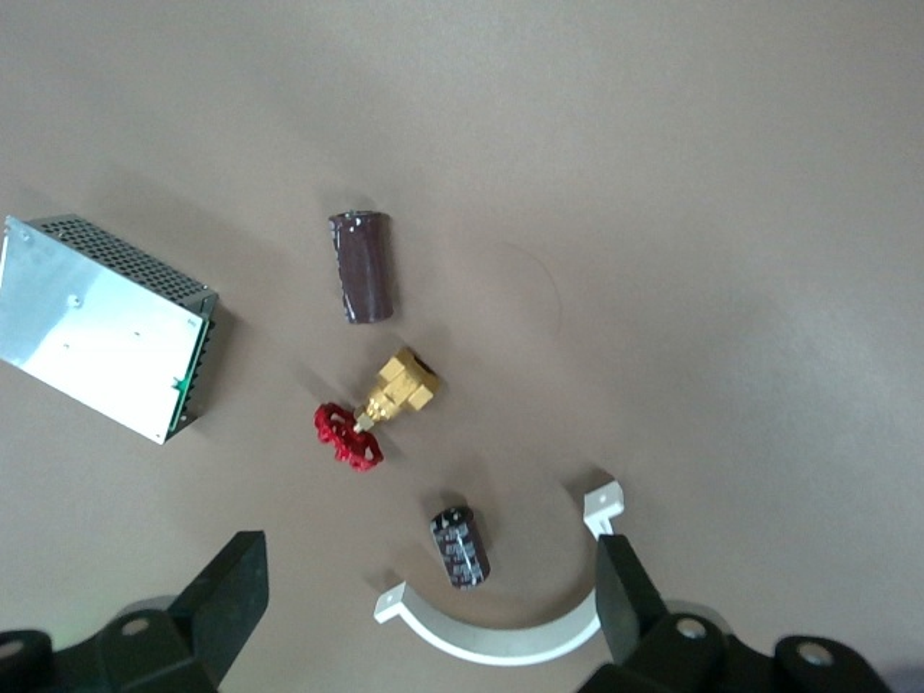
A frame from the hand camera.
Of the larger brown cylindrical capacitor @ (364,264) and the small black capacitor @ (461,546), the one in front from the camera's view is the larger brown cylindrical capacitor.
The small black capacitor @ (461,546) is roughly 1.1in across.
The red handle @ (347,436) and the small black capacitor @ (461,546) are 4.1in apart.
The photo places the white curved bracket at a depth of 16.3in.
